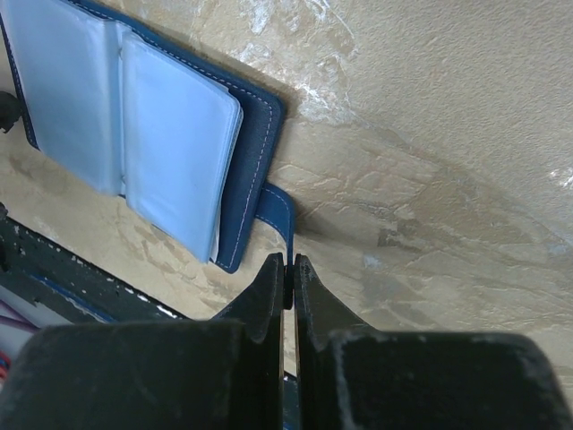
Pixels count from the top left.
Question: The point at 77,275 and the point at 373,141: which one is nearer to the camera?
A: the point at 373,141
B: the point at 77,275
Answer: A: the point at 373,141

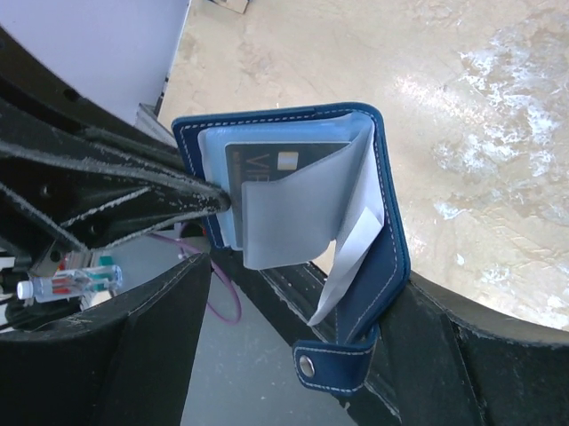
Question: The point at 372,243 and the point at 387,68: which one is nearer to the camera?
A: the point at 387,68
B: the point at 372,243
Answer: B: the point at 372,243

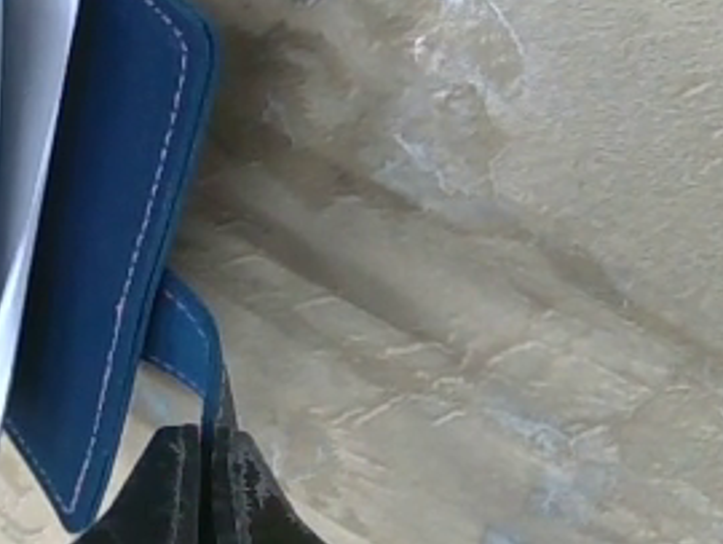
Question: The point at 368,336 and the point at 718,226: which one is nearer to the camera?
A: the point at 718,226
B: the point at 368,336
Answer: A: the point at 718,226

